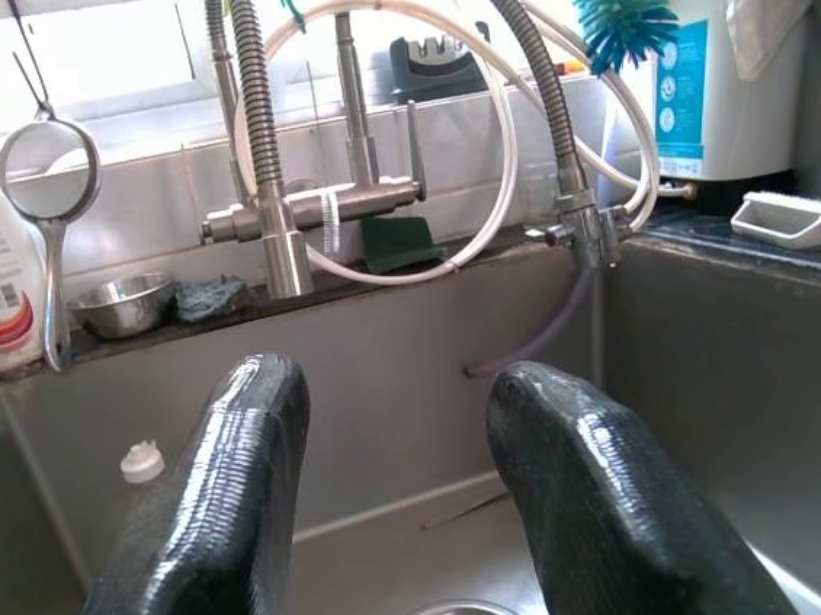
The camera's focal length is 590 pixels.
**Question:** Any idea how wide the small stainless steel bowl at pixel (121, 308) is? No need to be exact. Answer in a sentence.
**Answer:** The span of the small stainless steel bowl at pixel (121, 308) from edge to edge is 76mm.

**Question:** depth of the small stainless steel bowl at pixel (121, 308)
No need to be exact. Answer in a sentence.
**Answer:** The small stainless steel bowl at pixel (121, 308) is at a depth of 453mm.

